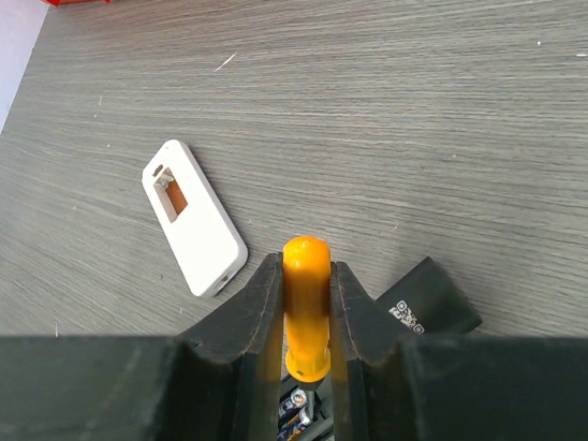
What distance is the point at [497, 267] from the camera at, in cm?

19.4 centimeters

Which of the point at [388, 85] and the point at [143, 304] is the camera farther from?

The point at [143, 304]

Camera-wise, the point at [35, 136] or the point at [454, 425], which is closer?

The point at [454, 425]

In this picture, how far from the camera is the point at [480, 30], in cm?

22.7 centimeters

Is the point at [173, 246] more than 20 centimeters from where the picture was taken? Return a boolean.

True

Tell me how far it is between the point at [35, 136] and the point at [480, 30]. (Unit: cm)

52.1 centimeters

